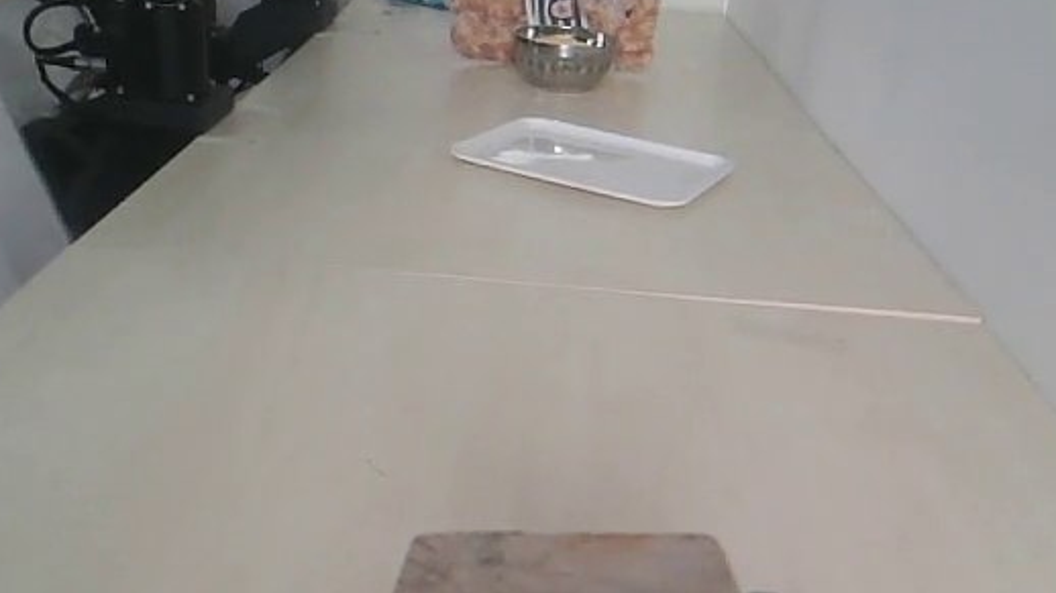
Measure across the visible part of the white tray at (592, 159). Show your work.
Real size ~ 26.6 cm
Edge pixels: (474, 136), (711, 187)
Size in pixels = sqrt((711 - 474)**2 + (187 - 136)**2) = 242 px
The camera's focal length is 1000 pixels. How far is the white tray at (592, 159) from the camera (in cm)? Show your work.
Distance from the camera = focal length * real size / size in pixels = 1000 * 26.6 / 242 = 109.9 cm
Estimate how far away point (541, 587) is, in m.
0.11
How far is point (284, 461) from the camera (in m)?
0.54
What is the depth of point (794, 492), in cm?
56.0
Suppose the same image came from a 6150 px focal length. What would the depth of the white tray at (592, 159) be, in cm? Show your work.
Distance from the camera = focal length * real size / size in pixels = 6150 * 26.6 / 242 = 676.0 cm
